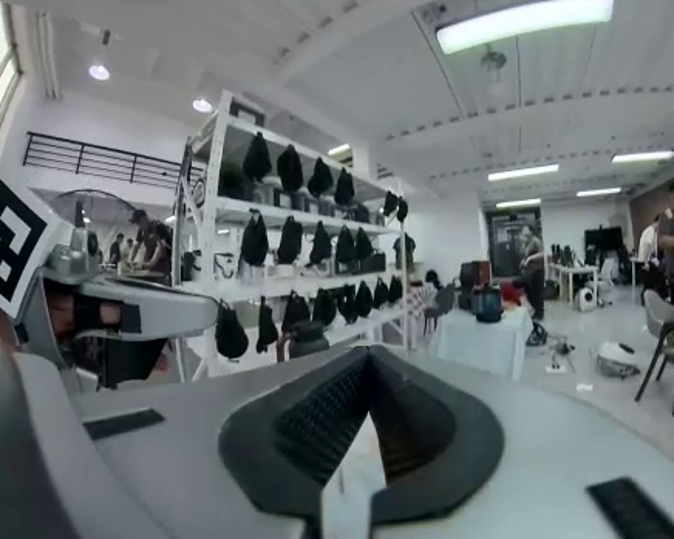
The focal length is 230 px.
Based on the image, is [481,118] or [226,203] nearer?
[226,203]

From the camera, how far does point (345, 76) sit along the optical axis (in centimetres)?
186.5

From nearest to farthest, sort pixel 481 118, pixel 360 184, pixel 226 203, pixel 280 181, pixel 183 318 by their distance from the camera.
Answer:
1. pixel 183 318
2. pixel 226 203
3. pixel 280 181
4. pixel 360 184
5. pixel 481 118

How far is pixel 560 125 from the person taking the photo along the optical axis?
2006 millimetres

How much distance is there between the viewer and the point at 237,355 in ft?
3.503

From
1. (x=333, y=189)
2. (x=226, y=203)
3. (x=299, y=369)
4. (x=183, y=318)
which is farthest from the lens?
(x=333, y=189)

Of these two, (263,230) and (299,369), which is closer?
(299,369)

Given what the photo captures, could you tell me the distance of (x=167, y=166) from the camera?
511.1 centimetres

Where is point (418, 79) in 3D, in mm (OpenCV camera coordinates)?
(792, -1945, 1813)

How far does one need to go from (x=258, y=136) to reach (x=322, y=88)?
1.586 metres

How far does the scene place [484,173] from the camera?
4.119 m

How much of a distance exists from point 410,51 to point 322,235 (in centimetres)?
184.2

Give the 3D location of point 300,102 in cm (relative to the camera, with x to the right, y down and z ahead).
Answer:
(-41.9, -166.5, 200.4)

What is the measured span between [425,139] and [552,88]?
1.838m

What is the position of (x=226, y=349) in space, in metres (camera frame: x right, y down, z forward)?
(-0.496, 0.366, 1.016)

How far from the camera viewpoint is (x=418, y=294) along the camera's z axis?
2.829m

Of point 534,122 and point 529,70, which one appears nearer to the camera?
point 529,70

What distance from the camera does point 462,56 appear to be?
1.382 meters

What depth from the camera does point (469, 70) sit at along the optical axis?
1.539 metres

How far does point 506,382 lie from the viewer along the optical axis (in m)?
0.063

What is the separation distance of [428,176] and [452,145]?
1.530m

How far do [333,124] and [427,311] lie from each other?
2.581 metres

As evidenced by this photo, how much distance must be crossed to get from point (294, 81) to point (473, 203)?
4848 mm
